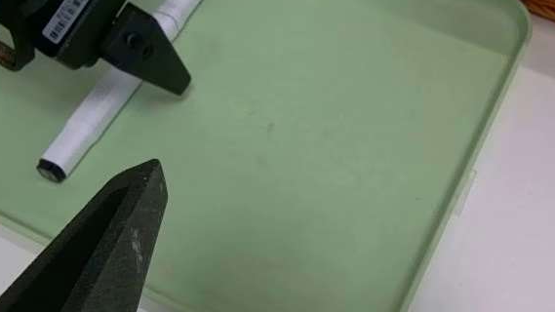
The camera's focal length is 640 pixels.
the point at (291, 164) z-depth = 33.7 centimeters
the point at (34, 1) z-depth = 28.5 centimeters
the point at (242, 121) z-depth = 35.5 centimeters
